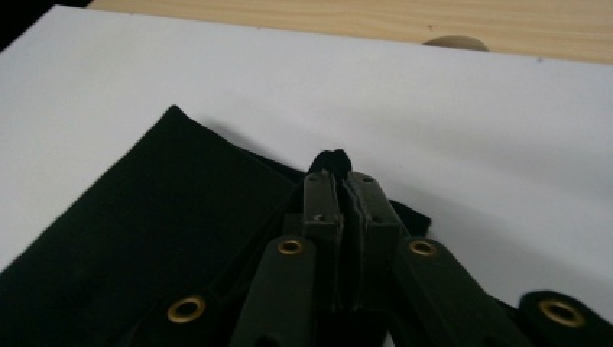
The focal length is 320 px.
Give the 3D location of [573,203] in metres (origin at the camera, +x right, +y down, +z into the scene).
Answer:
(0.105, 0.012, 0.122)

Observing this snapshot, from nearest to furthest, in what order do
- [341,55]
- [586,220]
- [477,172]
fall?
[586,220] → [477,172] → [341,55]

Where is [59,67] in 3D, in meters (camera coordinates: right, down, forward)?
(-0.275, -0.119, 0.349)

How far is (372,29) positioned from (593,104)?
15.6cm

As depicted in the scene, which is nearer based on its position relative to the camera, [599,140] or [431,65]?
[599,140]

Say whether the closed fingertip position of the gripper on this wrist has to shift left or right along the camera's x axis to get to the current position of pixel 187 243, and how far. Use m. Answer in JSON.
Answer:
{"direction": "left", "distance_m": 0.063}

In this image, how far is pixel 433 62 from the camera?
182 mm

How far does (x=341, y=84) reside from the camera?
19.6 cm

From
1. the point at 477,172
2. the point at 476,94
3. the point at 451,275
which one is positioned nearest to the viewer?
the point at 451,275

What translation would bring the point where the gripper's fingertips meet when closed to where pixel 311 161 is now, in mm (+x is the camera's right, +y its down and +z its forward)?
(-6, -13, 61)

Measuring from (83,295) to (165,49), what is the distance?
0.23 meters

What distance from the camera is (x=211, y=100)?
229 millimetres

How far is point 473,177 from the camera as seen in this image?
140 millimetres

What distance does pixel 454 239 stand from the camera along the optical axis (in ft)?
0.42

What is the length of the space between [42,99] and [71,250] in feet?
0.80

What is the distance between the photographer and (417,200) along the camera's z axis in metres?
0.14

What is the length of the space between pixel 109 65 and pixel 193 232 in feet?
0.84

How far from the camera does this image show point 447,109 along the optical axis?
16.3cm

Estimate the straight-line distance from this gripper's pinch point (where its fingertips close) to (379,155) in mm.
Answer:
59

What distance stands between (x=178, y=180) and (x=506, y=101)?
17.3cm

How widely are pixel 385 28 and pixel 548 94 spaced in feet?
0.43

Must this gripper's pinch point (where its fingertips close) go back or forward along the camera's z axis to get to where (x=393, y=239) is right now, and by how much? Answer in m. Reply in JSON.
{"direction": "back", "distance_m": 0.033}

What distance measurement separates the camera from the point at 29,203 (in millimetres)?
235

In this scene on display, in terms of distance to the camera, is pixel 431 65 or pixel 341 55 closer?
pixel 431 65

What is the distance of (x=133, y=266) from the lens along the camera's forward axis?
145 mm

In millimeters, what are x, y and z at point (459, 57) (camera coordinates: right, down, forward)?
(87, -66, 178)

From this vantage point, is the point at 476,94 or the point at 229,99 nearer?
the point at 476,94
